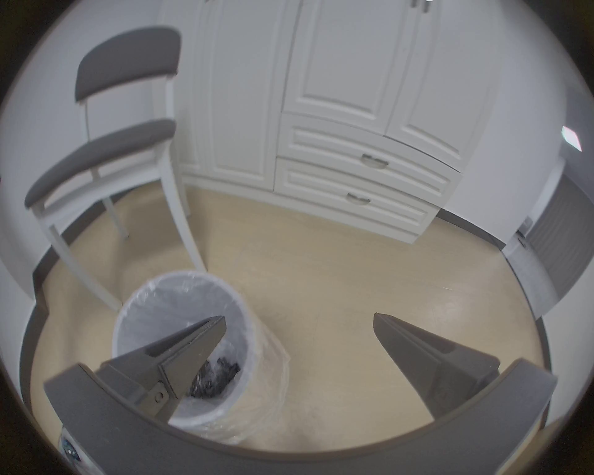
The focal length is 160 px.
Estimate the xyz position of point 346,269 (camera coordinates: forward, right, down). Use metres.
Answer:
(0.599, 0.194, 0.121)

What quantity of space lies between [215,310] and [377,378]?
0.458 m

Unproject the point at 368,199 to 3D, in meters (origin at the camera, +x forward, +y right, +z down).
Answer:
(0.678, 0.324, -0.173)

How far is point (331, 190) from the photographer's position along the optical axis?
2.302ft

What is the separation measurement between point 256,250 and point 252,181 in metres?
0.379

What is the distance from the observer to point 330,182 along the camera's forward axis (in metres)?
0.674

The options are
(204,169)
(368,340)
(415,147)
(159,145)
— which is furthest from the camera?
(204,169)

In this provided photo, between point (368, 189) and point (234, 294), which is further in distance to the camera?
point (368, 189)

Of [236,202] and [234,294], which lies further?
[236,202]

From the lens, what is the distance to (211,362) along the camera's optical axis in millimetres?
239

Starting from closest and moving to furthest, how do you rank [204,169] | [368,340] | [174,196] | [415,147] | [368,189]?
[174,196] → [368,340] → [415,147] → [368,189] → [204,169]

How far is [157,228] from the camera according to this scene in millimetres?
593

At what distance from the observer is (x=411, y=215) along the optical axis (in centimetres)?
65.6

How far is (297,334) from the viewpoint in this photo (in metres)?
0.406

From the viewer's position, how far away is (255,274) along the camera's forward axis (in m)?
0.528

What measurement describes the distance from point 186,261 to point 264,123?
0.616 metres

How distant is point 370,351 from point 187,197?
108.5 cm

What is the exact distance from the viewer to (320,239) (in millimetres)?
702

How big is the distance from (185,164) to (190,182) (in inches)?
4.96

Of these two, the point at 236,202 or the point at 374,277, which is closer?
the point at 374,277

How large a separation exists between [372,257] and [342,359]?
1.443ft

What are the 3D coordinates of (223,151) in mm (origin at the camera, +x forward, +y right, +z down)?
(684, -354, -423)

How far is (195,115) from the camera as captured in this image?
57.4 centimetres
